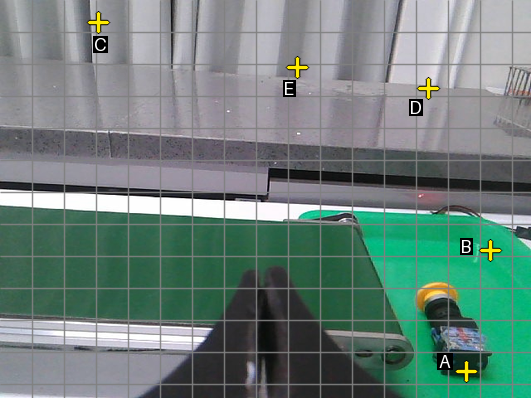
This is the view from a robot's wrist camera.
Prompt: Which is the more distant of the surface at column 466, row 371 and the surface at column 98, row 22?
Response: surface at column 98, row 22

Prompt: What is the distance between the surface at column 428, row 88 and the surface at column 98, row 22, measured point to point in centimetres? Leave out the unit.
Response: 87.3

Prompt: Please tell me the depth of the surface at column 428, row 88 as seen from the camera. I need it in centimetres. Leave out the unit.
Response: 108.6

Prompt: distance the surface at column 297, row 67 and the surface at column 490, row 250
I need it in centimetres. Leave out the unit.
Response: 77.9

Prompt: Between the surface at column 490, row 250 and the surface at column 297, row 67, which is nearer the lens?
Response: surface at column 490, row 250

